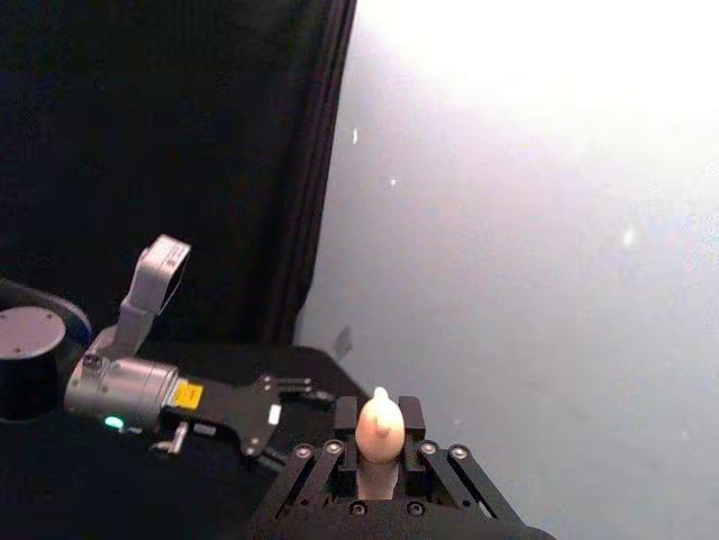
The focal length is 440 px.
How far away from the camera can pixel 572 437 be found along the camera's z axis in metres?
0.45

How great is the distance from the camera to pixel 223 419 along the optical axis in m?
0.38

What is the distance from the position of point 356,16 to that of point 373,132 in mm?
317

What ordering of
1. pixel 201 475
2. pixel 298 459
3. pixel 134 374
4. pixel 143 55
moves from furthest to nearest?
pixel 143 55, pixel 201 475, pixel 134 374, pixel 298 459

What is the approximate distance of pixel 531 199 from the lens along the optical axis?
0.52 metres

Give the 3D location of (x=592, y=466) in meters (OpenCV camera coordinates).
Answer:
(0.230, 0.191, 0.428)

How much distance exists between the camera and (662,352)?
0.39m

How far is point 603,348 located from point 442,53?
0.51 metres

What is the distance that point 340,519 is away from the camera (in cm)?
9.4

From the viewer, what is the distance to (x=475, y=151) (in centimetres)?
61.0

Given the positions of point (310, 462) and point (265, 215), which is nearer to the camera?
point (310, 462)

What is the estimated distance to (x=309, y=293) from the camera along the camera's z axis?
1051mm

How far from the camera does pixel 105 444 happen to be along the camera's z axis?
511mm

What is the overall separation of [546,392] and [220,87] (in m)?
0.81

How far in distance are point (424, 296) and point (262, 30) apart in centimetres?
65.7

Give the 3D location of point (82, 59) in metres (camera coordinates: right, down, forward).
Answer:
(-0.485, -0.373, 0.774)

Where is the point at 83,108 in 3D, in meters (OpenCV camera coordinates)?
(-0.494, -0.292, 0.792)

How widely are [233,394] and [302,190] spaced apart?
66.2 cm

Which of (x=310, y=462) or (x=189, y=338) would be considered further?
(x=189, y=338)

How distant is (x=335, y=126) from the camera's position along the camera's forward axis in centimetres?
100.9

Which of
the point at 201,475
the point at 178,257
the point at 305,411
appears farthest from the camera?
the point at 305,411

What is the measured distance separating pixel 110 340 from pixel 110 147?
622 mm

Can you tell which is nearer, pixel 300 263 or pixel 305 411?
pixel 305 411
